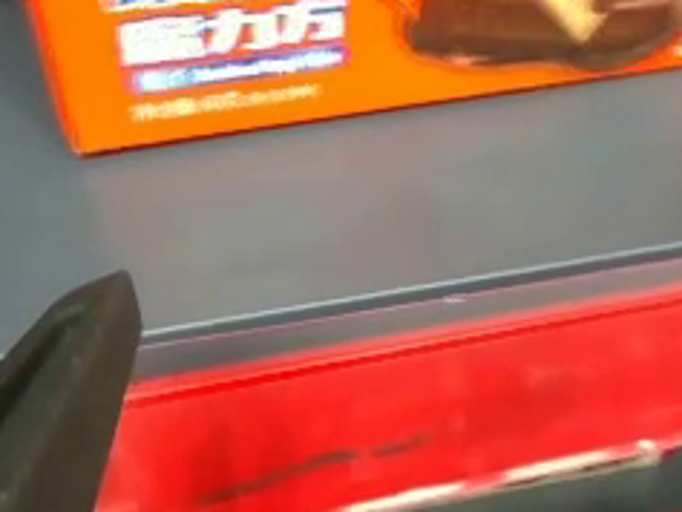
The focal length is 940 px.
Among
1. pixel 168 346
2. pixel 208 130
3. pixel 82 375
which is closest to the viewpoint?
pixel 82 375

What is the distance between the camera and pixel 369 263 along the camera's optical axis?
214 mm

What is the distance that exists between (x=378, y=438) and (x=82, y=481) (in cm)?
11.1

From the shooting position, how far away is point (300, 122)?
0.808 ft

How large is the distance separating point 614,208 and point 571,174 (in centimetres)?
1.5

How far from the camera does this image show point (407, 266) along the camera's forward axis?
8.39 inches

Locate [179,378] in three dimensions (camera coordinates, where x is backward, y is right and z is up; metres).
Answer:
(-0.198, -0.033, -0.025)

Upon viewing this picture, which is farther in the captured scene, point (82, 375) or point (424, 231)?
point (424, 231)

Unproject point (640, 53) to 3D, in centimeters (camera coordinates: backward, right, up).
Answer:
(-25.4, 8.1, 5.5)

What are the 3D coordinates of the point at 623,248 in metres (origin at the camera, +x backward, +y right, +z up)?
(-0.215, 0.065, 0.002)

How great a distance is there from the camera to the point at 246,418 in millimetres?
199

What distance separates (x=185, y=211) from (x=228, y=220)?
1.1 cm

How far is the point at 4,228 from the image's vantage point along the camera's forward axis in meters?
0.224

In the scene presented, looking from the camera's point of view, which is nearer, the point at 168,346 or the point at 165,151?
the point at 168,346

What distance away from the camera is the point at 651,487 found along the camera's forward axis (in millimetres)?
600

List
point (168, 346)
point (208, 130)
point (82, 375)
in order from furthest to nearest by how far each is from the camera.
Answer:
point (208, 130) → point (168, 346) → point (82, 375)

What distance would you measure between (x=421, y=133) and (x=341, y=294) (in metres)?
0.058

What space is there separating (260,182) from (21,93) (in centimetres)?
7.2

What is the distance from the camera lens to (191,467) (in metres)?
0.201

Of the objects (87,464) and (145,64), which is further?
(145,64)

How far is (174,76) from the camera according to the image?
0.747 feet

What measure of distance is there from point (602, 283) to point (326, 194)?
6.9 centimetres

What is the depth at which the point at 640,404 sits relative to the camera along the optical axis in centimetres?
21.9
